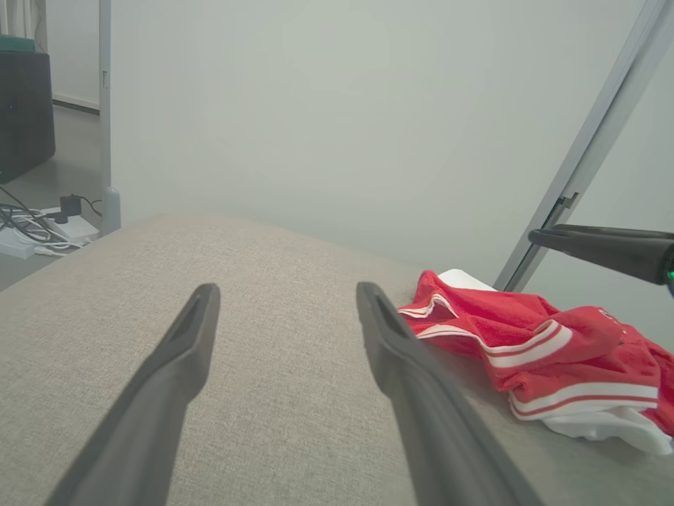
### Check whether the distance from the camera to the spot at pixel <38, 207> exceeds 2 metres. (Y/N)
N

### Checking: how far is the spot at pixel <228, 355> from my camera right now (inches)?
10.4 inches or so.

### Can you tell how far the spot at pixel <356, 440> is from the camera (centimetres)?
Estimated at 23.5 centimetres.

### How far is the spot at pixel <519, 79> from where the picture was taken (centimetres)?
Roughly 65.7 centimetres from the viewpoint.

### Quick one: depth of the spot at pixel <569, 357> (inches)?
About 10.9 inches from the camera.

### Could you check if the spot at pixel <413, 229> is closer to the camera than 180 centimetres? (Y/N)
Y

